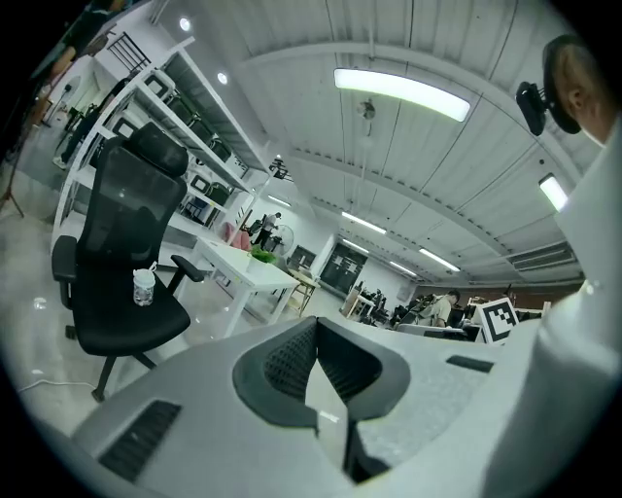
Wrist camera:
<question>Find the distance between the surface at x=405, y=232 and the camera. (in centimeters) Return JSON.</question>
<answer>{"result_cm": 358.2}</answer>
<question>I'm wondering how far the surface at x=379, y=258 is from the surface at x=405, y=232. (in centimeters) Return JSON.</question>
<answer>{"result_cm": 222.6}</answer>
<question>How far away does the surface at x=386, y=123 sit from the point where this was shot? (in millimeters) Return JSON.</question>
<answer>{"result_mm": 1380}</answer>
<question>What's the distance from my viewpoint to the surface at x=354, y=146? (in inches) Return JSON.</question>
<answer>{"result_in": 80.0}</answer>
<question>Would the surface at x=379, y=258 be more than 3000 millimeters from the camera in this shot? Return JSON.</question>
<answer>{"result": true}</answer>
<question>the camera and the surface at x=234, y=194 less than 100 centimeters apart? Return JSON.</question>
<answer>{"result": false}</answer>
